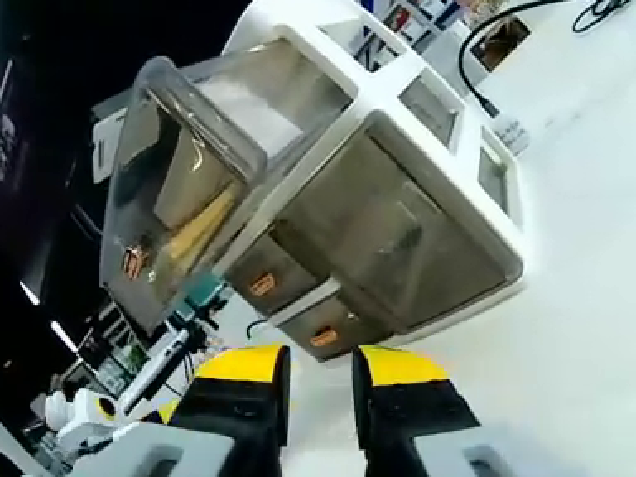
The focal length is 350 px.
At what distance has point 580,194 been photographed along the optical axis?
186mm

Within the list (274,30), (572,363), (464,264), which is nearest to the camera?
(572,363)

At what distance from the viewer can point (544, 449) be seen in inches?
3.84

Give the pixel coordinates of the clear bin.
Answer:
(176, 183)

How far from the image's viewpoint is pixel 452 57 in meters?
0.818

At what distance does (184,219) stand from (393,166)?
0.109 meters

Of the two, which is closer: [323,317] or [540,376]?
[540,376]

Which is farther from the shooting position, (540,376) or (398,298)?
(398,298)

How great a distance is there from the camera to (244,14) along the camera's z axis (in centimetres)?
16.0

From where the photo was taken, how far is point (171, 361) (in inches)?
24.16

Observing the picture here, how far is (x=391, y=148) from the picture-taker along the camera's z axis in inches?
6.86

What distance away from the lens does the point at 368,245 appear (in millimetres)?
220

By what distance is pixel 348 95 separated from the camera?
0.170 m

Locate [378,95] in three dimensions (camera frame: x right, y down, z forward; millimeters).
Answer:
(32, -74, 170)

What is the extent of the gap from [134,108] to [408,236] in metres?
0.158

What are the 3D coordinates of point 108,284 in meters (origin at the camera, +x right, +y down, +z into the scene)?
(-0.154, 0.038, 0.226)

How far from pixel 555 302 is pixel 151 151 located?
202mm

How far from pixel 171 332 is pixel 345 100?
0.625m

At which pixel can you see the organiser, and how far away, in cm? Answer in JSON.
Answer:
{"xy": [365, 201], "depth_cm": 20.1}
